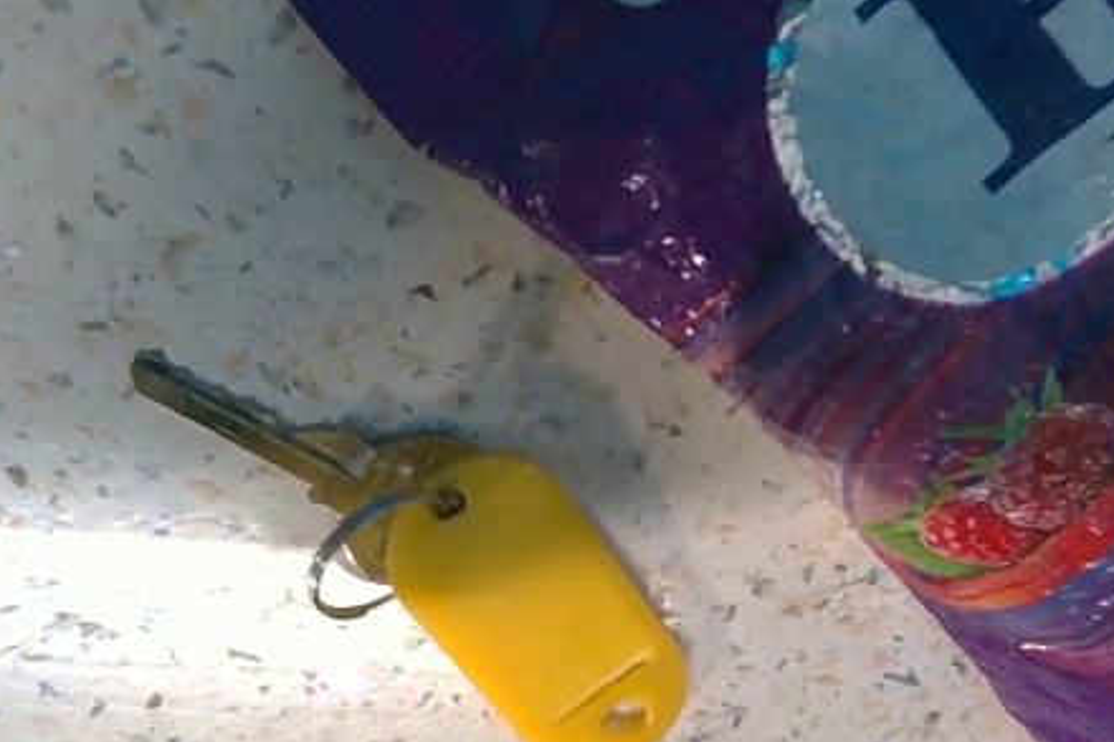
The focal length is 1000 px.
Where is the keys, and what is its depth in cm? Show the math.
Pixel: (474, 565)
Edges: (149, 353), (685, 704)
Size in pixels = √((685 − 149)² + (704 − 353)²) = 641 px
True size ≈ 7.4 cm
Distance from the camera = focal length × true size / size in pixels = 1000 × 7.4 / 641 = 11.5 cm
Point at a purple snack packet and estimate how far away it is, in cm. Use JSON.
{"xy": [955, 196], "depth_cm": 8.1}
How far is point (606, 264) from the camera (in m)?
0.088
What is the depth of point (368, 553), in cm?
11.2
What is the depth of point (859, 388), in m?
0.088
